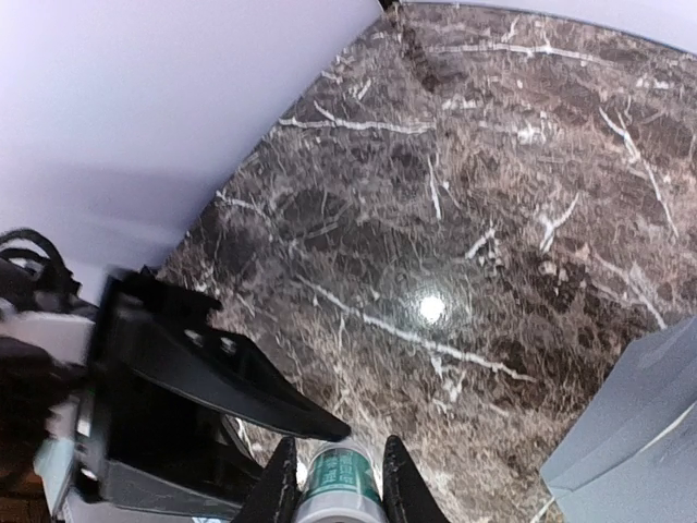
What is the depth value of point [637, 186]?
272 millimetres
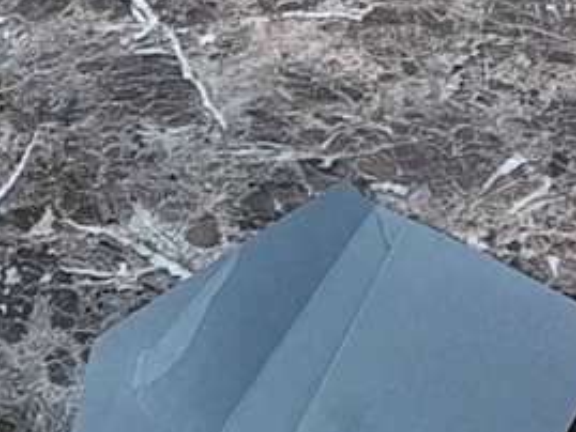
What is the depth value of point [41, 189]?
352 millimetres
